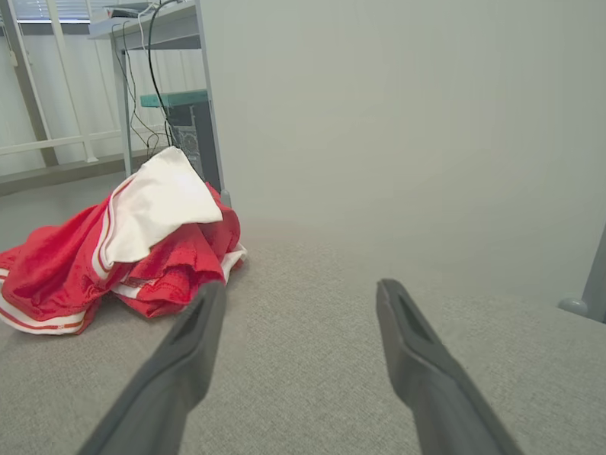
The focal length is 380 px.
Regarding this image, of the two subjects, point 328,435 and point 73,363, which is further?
point 73,363

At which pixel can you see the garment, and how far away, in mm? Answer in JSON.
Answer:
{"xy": [112, 258], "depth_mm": 309}

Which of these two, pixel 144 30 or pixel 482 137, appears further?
pixel 144 30

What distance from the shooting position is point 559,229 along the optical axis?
555mm

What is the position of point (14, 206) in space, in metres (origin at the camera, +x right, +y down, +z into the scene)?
(-1.662, -0.122, 2.120)

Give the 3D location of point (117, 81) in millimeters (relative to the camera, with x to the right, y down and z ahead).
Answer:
(-908, -712, 1873)

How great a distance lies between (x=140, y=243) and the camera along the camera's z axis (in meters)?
0.331

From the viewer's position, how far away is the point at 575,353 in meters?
0.269

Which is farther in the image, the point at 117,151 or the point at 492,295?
the point at 117,151

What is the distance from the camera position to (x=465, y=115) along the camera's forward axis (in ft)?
2.006

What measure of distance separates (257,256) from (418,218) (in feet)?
1.314

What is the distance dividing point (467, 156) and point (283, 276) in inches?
16.08

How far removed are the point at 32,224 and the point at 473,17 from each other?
205.1 cm

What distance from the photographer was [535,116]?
1.774ft

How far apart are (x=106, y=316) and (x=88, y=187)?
8.146ft

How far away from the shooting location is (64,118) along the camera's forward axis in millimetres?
2629

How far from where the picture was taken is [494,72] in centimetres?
56.4

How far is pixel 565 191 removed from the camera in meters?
0.537
